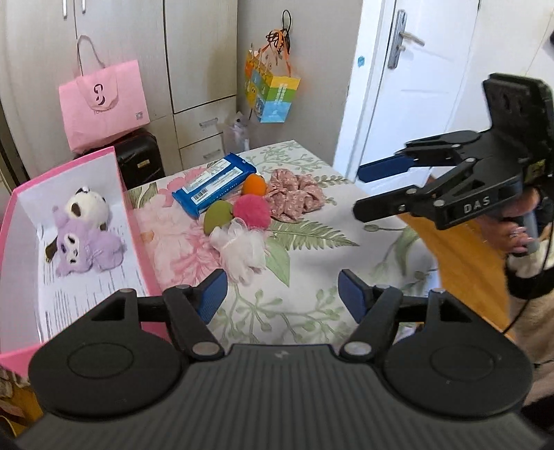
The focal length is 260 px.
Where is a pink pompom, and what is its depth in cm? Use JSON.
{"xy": [252, 210], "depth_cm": 35.8}
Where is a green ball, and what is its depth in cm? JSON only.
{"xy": [217, 214], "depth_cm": 35.7}
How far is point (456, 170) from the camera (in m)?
0.15
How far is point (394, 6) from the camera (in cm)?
54.5
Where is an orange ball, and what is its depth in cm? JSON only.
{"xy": [255, 185], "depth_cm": 39.7}
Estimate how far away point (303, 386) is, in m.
0.05
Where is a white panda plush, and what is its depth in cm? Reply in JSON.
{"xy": [88, 207], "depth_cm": 29.9}
